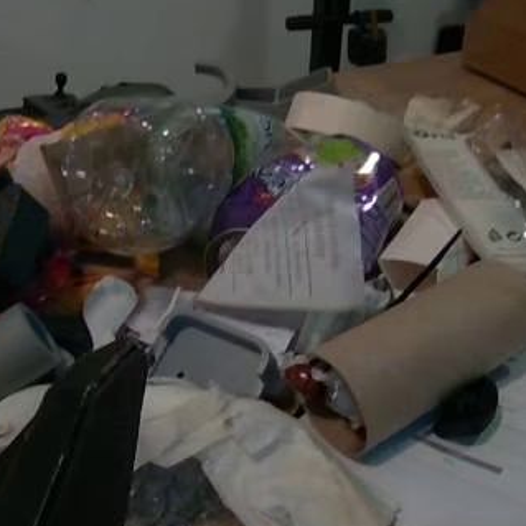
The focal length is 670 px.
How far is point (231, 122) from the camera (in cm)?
30.4
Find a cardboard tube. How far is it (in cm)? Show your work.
Position in the image: (421, 350)
Edges: (392, 309), (448, 393)
Size in the image = sqrt((448 - 392)**2 + (393 - 309)**2) = 101 px
Physical size ~ 3.5 cm
Distance = focal length * physical size / size in the image = 670 * 3.5 / 101 = 23.2 cm
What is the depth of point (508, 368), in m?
0.264
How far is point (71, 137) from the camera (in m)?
0.280
